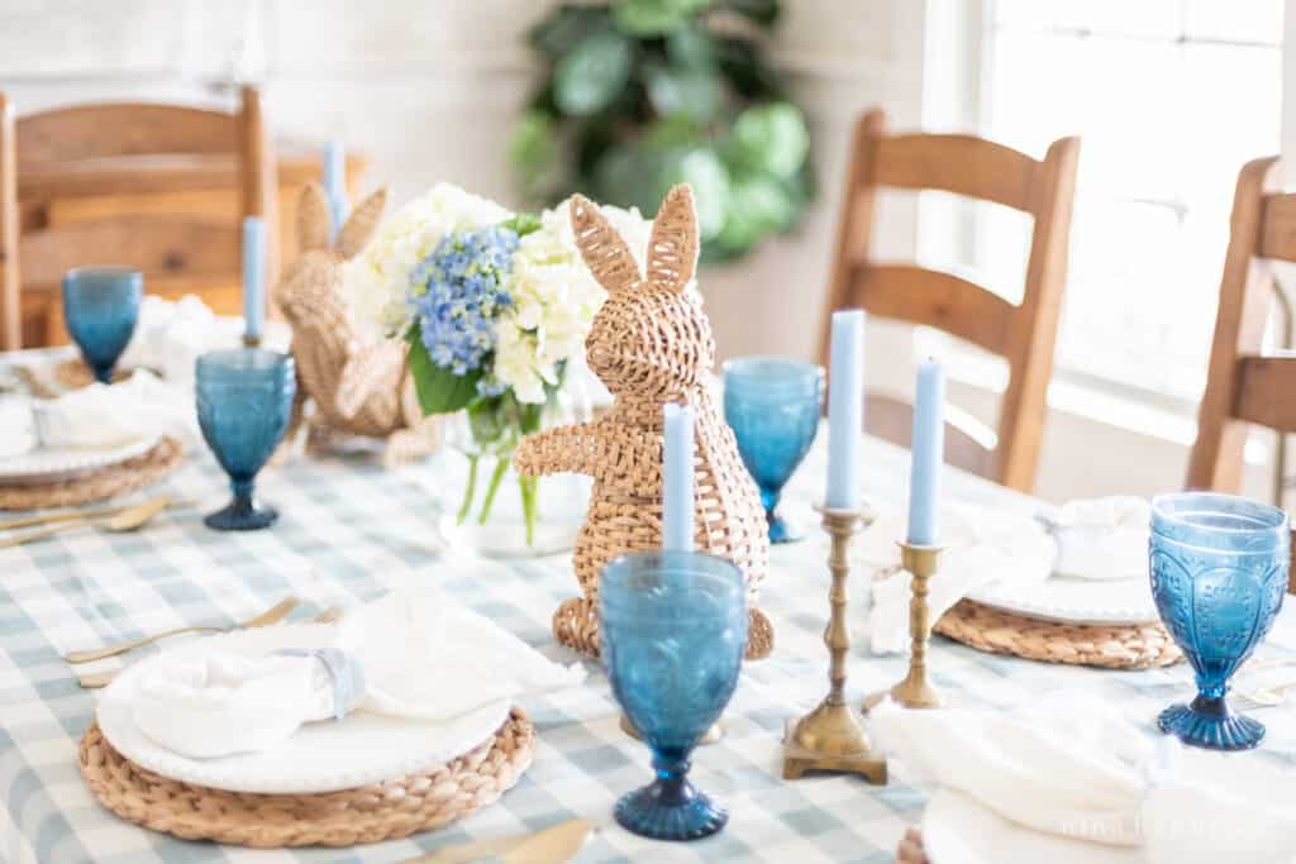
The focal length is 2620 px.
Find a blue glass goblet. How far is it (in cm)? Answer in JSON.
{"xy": [671, 676], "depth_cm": 162.6}
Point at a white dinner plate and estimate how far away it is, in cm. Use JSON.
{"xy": [311, 745], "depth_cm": 174.7}
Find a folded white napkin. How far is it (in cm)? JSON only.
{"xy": [372, 678], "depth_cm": 181.9}
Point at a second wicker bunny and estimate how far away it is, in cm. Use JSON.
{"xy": [630, 438], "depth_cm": 193.5}
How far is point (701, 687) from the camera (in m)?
1.631
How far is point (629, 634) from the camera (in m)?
1.627
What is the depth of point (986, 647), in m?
1.987
